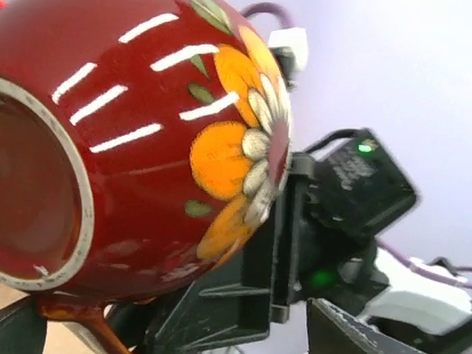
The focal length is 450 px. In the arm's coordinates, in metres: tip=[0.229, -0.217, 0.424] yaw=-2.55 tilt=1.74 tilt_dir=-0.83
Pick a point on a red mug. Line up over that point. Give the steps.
Red mug: at (104, 152)
Going straight down, the gripper lands at: (174, 304)
Error right in the picture ≈ -0.050 m
Error up in the picture ≈ -0.011 m (measured parallel to the ground, though from here the point appears above the landing spot)
Picture right, in the arm's axes = (cos(yaw), sin(yaw)) = (cos(-2.55), sin(-2.55)) = (-0.830, -0.558)
Picture up, in the arm's axes = (-sin(yaw), cos(yaw)) = (0.558, -0.830)
Move = error right × picture right + error up × picture up = -0.050 × (-0.830, -0.558) + (-0.011) × (0.558, -0.830) = (0.035, 0.037) m
Target = tip + move = (0.229, -0.217) + (0.035, 0.037) = (0.264, -0.180) m
Length of the move = √(0.035² + 0.037²) = 0.051 m
Lined up before the move (within 0.02 m)? 0.051 ≥ 0.02, so no
